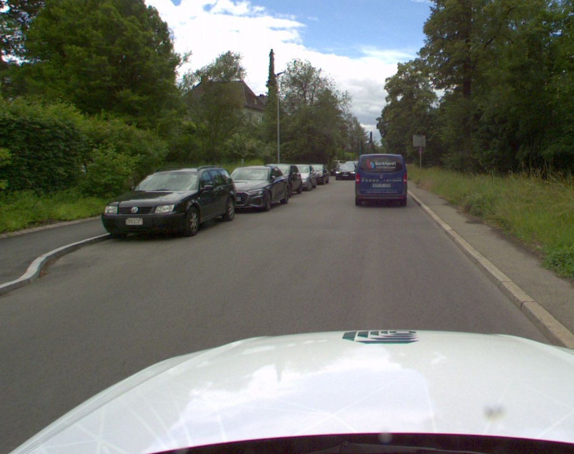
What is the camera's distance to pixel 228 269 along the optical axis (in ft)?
22.5

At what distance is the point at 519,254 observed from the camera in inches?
263

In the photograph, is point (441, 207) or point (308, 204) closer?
point (441, 207)

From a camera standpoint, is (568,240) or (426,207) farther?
(426,207)

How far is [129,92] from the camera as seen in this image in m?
23.5

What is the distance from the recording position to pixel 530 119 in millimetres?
26459

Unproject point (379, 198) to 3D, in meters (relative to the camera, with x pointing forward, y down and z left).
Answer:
(14.85, -0.92, -3.18)

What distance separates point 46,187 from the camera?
41.2 feet

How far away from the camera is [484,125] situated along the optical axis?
115ft

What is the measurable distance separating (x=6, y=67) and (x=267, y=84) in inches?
1520

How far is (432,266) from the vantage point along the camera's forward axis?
6.49 metres

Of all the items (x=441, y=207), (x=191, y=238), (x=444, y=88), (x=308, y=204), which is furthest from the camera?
(x=444, y=88)

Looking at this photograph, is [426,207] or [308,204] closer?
[426,207]

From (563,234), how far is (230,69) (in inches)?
1135

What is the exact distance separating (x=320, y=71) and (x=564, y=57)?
34106mm

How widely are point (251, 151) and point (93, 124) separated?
3503cm

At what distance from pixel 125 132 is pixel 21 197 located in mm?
4901

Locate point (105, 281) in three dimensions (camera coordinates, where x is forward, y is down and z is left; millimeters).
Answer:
(6651, 652, 2278)

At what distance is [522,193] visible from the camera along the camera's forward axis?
11.8 metres

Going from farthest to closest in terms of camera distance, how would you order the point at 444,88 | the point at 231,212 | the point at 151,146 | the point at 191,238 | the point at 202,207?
the point at 444,88, the point at 151,146, the point at 231,212, the point at 202,207, the point at 191,238

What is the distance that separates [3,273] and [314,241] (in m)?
4.65

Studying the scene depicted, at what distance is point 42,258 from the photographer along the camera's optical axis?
816cm

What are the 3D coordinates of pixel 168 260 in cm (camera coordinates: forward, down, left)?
(774, 48, 176)
